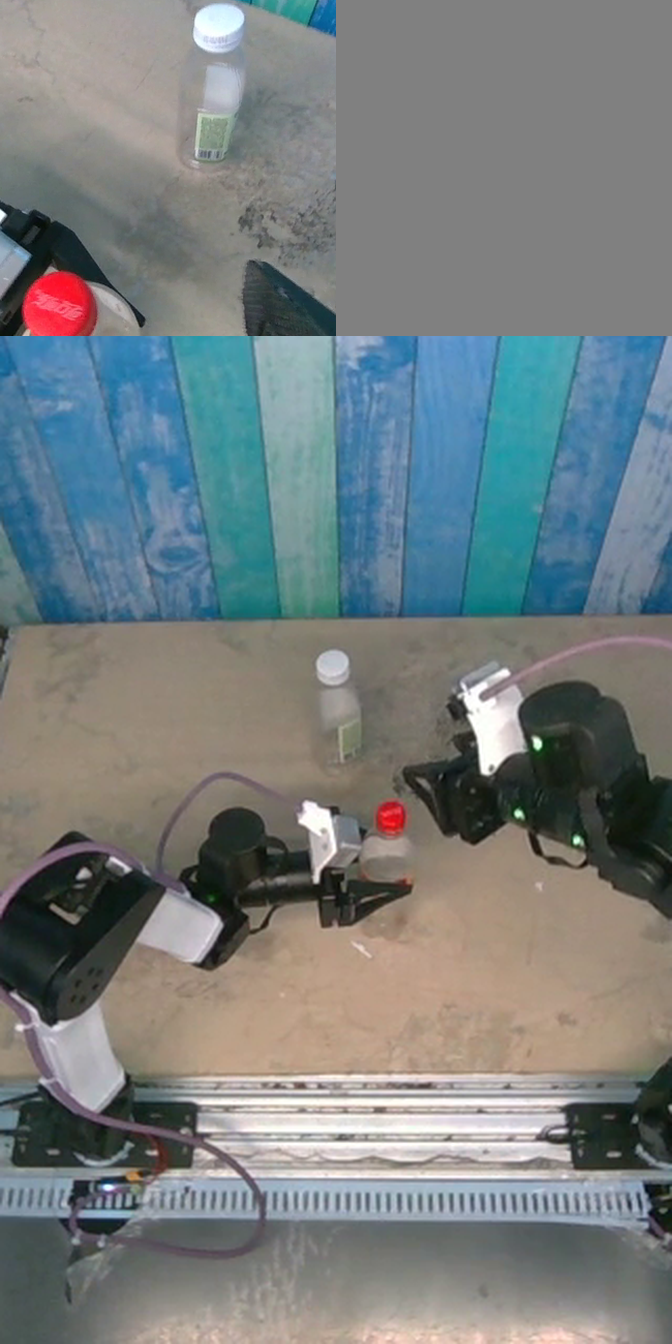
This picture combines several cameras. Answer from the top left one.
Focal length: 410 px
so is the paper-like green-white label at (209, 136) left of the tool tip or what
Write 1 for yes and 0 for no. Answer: 0
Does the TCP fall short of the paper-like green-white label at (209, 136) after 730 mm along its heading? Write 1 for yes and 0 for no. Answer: 0
